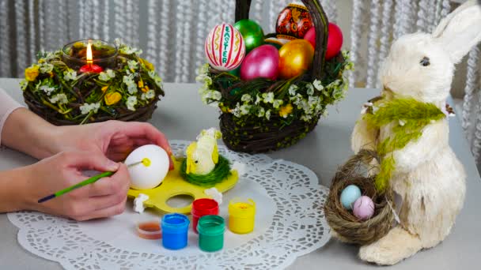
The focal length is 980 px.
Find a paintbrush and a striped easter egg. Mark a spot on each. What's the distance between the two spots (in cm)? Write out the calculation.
Paintbrush: pixel (86, 182), depth ≈ 114.3 cm
Striped easter egg: pixel (225, 47), depth ≈ 131.9 cm
Difference in the image plane ≈ 23.6 cm
Depth difference = 131.9 - 114.3 = 17.6 cm
Total distance = sqrt(difference in the image plane^2 + depth difference^2) = sqrt(23.6^2 + 17.6^2) = 29.4 cm
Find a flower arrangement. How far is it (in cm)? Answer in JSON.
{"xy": [275, 95], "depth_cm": 131.0}
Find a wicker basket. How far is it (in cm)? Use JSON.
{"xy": [367, 188], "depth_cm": 113.4}
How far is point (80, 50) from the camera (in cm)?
140.3
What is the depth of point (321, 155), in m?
1.388
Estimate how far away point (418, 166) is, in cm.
112.2
